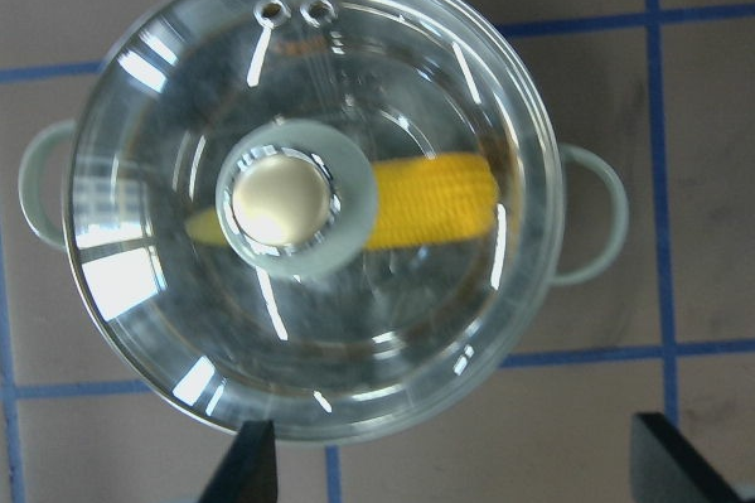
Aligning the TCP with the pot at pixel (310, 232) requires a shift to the left.
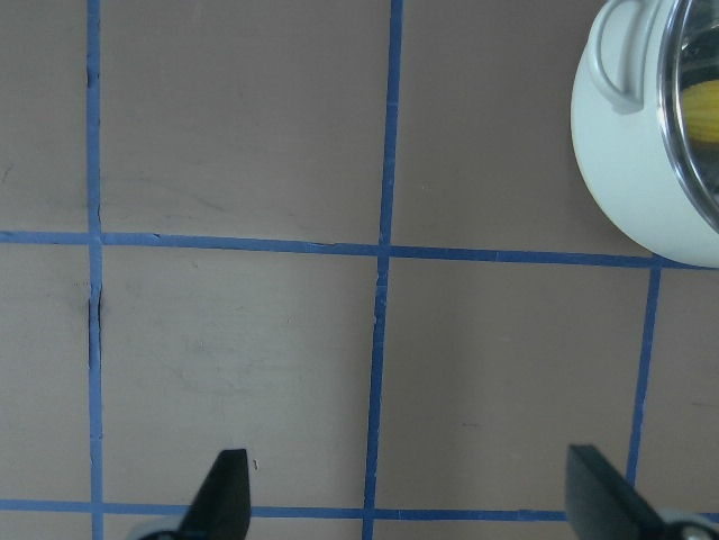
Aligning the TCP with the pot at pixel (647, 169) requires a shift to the right.
